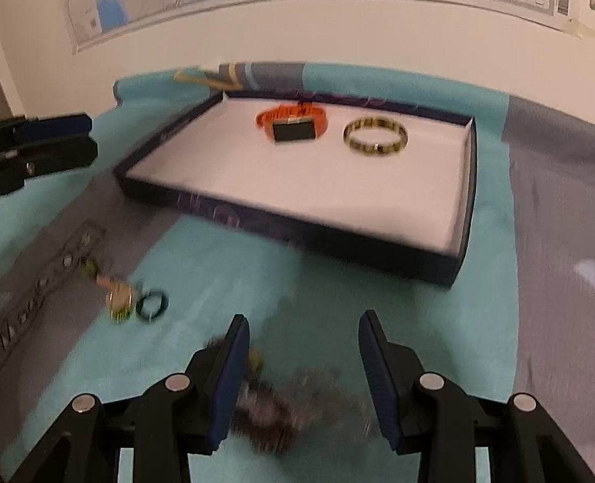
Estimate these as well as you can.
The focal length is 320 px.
Comparing the orange smartwatch at (295, 124) with the gold-and-pink trinket at (119, 297), the object at greater depth is the orange smartwatch.
Comparing pixel (243, 363) with the navy tray at (463, 216), the object at greater depth is the navy tray at (463, 216).
Comparing pixel (405, 426) with pixel (446, 88), the object at greater depth is pixel (446, 88).
Comparing pixel (370, 372) with pixel (118, 187), the object at greater depth is pixel (118, 187).
Comparing pixel (181, 343) with pixel (337, 214), the object at greater depth is pixel (337, 214).
The direct distance between the orange smartwatch at (295, 124) and the navy tray at (463, 216) works out to 17.8 cm.
The actual distance between pixel (118, 187) and the gold-and-pink trinket at (119, 297) is close to 16.1 cm.
